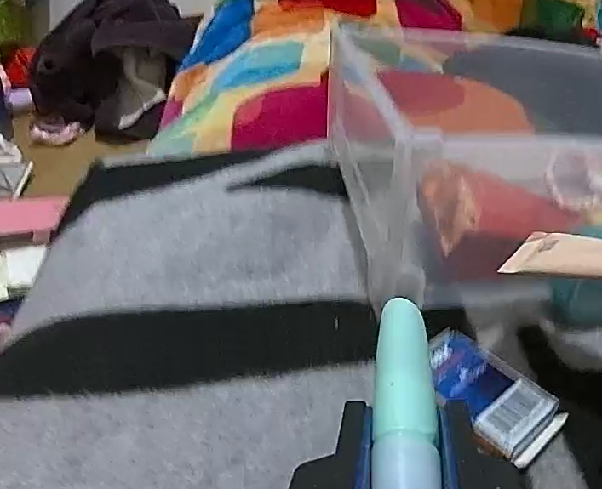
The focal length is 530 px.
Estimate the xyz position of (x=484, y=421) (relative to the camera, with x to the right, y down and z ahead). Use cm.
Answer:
(5.4, 5.4, 14.5)

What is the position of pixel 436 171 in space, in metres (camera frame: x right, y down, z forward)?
(0.042, -0.023, 0.160)

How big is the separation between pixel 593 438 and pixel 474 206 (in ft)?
0.293

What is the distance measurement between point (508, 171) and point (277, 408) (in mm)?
109

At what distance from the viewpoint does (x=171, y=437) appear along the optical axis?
155 mm

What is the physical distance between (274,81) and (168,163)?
0.308 metres

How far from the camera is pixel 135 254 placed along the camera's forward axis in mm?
230

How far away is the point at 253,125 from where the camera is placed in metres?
0.478

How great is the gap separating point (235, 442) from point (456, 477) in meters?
0.086

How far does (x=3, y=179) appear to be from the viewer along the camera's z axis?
76.9 cm

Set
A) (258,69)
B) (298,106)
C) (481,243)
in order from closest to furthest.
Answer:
(481,243) < (298,106) < (258,69)

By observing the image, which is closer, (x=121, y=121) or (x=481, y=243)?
(x=481, y=243)

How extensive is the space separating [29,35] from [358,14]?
1365mm

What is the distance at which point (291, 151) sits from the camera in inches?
12.35

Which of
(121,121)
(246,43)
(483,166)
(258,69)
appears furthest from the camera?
(121,121)

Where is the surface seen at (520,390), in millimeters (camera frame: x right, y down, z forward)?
(70, 47, 153)

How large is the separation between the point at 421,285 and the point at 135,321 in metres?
0.110

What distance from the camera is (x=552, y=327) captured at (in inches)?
7.40

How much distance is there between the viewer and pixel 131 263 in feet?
0.739

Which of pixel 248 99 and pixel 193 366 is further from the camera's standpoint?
pixel 248 99

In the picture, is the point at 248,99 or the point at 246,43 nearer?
the point at 248,99

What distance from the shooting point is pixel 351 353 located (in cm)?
18.3

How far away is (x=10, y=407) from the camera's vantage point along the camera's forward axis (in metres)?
0.160
